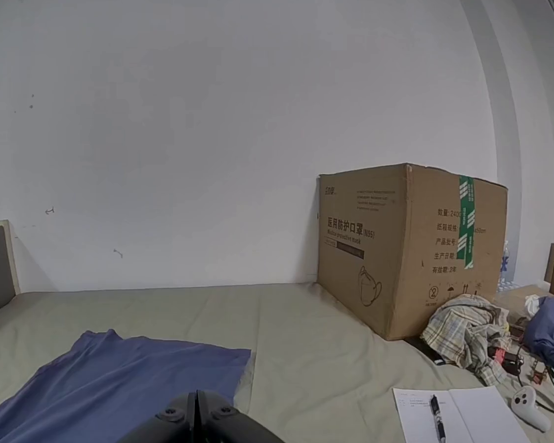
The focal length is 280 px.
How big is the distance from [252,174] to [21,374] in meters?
1.101

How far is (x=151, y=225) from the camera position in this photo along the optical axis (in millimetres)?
1122

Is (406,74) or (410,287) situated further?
(406,74)

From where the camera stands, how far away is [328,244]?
3.987ft

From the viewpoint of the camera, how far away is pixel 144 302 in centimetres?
94.8

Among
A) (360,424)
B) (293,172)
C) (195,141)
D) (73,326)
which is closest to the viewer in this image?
(360,424)

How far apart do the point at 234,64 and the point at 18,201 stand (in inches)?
47.48

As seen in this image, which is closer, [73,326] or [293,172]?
[73,326]

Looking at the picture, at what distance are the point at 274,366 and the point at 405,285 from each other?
42.9 cm

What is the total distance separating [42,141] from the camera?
96.0 centimetres

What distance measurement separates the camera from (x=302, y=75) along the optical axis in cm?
122.5

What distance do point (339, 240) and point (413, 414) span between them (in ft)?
2.417

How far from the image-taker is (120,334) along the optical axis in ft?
2.202

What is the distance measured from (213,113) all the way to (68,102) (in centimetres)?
67.9

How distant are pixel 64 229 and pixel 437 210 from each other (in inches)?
56.47

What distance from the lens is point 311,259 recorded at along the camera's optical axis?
1310 mm

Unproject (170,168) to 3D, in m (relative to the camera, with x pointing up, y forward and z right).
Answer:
(0.236, 1.125, -0.438)

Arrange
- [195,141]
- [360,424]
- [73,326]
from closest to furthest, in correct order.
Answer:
[360,424] < [73,326] < [195,141]

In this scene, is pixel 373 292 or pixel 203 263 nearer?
pixel 373 292

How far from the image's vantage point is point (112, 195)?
1069mm

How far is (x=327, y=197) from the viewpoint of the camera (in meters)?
1.221

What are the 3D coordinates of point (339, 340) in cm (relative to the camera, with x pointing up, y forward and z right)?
(-32.0, 73.9, 18.8)

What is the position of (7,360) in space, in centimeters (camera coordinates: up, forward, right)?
(-34.2, 41.8, -68.0)
